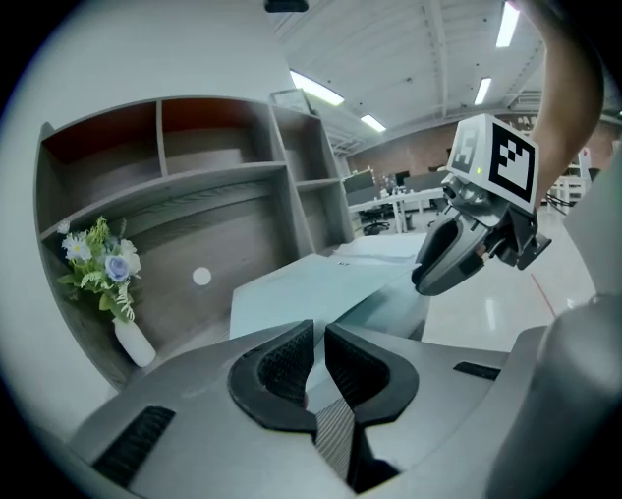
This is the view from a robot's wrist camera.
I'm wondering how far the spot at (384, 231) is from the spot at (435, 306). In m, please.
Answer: 2.66 metres
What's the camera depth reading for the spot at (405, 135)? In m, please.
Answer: 3.76 metres
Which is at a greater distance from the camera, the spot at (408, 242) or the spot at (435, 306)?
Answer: the spot at (435, 306)
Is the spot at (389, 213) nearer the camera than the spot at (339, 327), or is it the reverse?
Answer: the spot at (339, 327)
